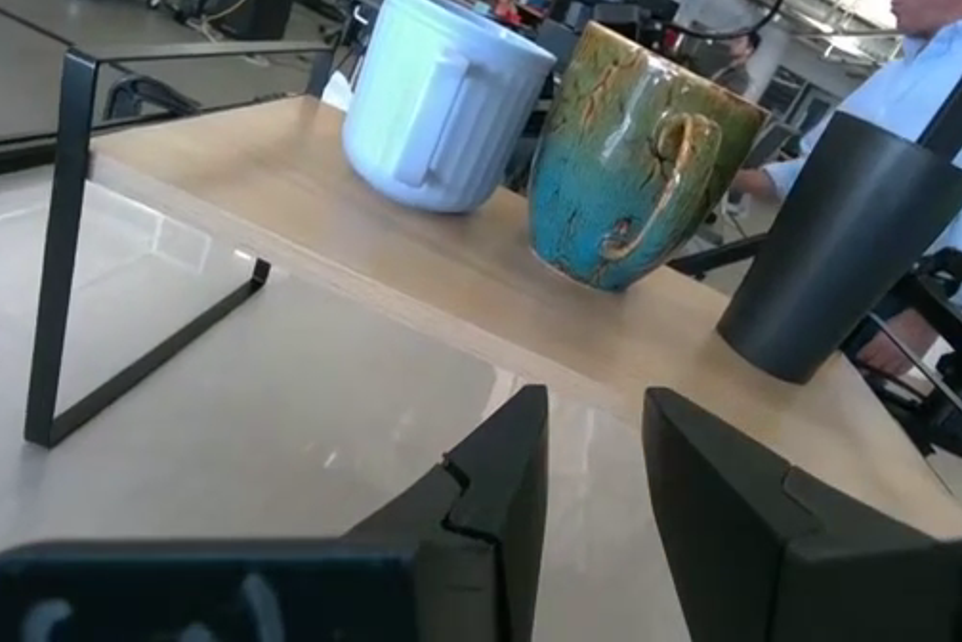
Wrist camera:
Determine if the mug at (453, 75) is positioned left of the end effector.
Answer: yep
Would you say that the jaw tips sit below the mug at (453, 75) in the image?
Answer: yep
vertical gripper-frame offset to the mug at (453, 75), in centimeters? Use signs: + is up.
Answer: 5.7
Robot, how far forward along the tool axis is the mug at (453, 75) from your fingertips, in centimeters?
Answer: 18.2
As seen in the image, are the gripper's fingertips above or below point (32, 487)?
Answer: above
